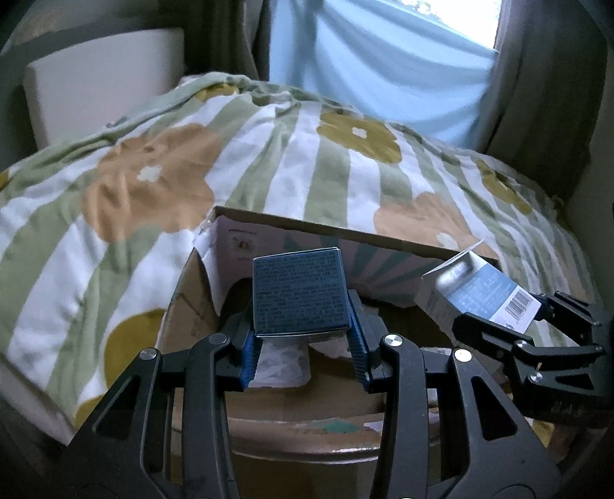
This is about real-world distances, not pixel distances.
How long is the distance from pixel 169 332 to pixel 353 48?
48.86 inches

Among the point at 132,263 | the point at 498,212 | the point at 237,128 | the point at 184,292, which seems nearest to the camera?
the point at 184,292

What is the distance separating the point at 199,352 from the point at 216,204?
0.34 metres

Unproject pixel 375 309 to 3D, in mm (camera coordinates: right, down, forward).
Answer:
(83, 74, 277)

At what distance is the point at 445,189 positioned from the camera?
53.4 cm

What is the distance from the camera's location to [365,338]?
0.08 meters

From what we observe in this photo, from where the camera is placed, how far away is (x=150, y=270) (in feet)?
0.85

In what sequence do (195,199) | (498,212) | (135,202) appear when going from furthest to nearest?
(498,212)
(195,199)
(135,202)

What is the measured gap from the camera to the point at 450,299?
0.14m

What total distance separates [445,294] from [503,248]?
436mm

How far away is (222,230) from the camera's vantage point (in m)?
0.21

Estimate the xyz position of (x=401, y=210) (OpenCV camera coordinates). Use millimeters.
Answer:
(187, -75, 440)

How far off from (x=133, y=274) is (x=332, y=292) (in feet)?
0.92

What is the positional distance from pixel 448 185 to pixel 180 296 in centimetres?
66.7

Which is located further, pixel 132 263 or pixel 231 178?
pixel 231 178

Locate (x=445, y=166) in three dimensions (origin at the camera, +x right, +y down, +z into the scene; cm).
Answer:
(45.6, -26.7, 65.6)

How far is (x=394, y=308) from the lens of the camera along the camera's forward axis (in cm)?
28.5

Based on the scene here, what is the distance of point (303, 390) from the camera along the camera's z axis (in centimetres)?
21.0

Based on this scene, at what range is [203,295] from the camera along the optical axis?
0.609 feet

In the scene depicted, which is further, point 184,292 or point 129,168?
point 129,168

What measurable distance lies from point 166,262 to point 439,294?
30.5 centimetres

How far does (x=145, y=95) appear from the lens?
56.6cm
